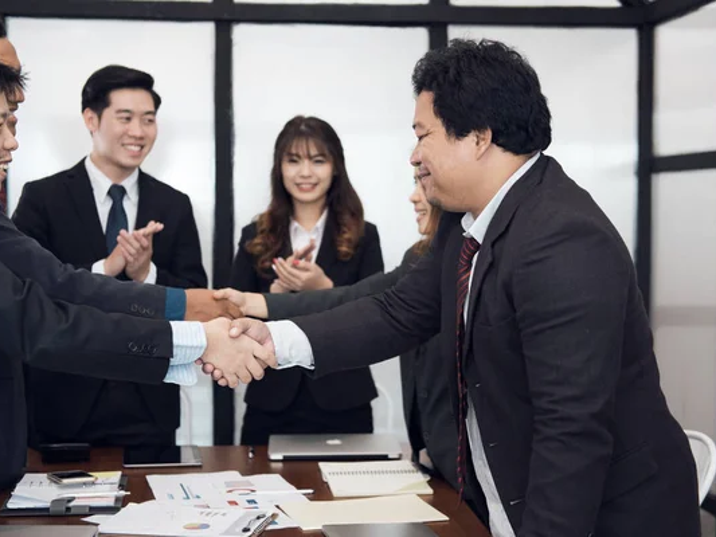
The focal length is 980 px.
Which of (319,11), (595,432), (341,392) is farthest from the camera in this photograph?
(319,11)

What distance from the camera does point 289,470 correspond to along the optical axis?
8.51 feet

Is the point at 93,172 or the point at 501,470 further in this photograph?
the point at 93,172

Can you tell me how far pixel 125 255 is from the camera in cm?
341

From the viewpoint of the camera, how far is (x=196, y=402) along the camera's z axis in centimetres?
473

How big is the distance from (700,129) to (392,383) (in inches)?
72.8

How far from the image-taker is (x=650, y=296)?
15.9ft

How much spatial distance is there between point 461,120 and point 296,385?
5.66 ft

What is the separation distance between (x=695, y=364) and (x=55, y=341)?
10.4 feet

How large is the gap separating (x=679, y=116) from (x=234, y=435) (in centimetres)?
259

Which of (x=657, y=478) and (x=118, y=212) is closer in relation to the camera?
(x=657, y=478)

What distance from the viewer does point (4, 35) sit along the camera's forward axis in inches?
122

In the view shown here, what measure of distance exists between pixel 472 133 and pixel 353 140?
9.05ft

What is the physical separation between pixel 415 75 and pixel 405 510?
98 centimetres

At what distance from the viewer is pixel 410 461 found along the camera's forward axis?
2.67 metres

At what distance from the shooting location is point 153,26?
4589mm

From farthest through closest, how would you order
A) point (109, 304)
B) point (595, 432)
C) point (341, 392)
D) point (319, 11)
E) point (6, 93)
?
point (319, 11), point (341, 392), point (109, 304), point (6, 93), point (595, 432)

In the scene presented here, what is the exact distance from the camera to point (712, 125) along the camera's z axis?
4175 mm

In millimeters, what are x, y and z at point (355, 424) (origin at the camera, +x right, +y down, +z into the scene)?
(-10, 574, 3578)

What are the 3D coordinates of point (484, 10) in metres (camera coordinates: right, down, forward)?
(0.61, -1.24, 4.70)

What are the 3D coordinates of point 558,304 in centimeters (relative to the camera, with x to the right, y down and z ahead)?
(36, 6, 174)

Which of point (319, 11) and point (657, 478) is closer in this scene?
point (657, 478)

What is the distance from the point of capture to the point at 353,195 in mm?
3840
